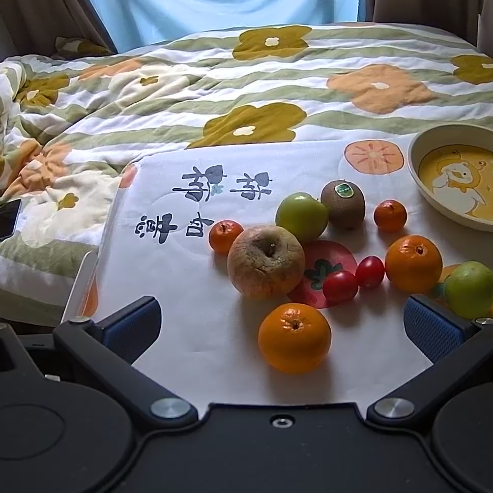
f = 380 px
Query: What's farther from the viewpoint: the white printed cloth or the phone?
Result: The phone.
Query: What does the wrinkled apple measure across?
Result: 70 millimeters.
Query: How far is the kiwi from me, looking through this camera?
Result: 402 millimeters.
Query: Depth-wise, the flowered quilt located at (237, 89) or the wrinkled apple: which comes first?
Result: The wrinkled apple.
